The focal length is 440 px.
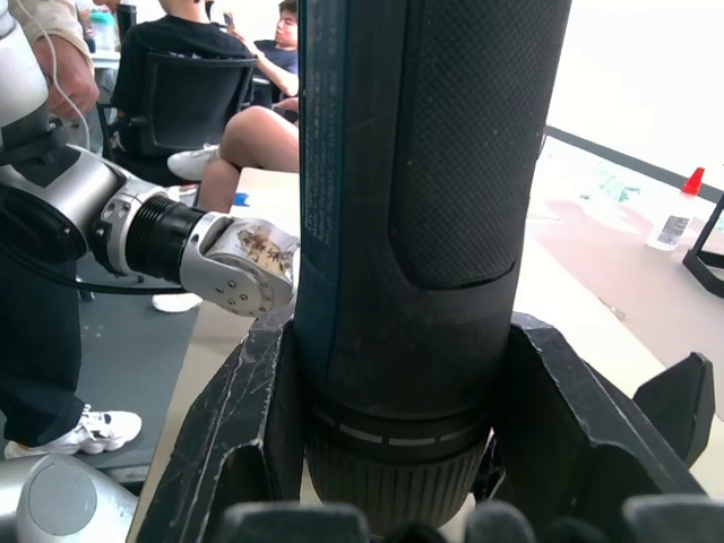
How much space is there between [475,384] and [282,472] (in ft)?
0.108

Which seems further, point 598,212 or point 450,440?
point 598,212

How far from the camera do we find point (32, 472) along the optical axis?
332 millimetres

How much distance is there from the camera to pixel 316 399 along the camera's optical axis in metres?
0.076

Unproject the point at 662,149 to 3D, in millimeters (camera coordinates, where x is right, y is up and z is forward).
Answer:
(648, 270, 959)

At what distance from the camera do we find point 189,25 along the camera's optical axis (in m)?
1.339

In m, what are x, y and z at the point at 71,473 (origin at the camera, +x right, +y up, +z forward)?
(-0.234, -0.159, 0.350)

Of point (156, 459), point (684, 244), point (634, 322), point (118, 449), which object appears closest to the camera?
point (156, 459)

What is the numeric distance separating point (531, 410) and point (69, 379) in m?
1.090

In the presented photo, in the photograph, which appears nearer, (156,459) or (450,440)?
(450,440)

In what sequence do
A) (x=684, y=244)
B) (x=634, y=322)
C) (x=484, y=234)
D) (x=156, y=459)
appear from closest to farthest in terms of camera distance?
(x=484, y=234)
(x=156, y=459)
(x=634, y=322)
(x=684, y=244)

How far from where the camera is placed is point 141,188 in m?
0.295

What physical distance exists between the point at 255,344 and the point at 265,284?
211 mm

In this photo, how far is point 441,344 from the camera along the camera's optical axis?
66 millimetres

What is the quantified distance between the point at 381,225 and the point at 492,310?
0.022 m

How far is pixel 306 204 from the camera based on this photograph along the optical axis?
0.222 ft

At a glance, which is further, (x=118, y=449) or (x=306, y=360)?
(x=118, y=449)

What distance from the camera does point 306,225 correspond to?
6.8 centimetres

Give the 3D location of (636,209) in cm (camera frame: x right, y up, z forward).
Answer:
(46.6, 11.0, 75.8)

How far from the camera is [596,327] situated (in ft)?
1.357

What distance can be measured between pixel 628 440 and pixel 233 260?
9.83 inches

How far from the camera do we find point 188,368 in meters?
0.302

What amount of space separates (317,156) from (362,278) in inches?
0.73
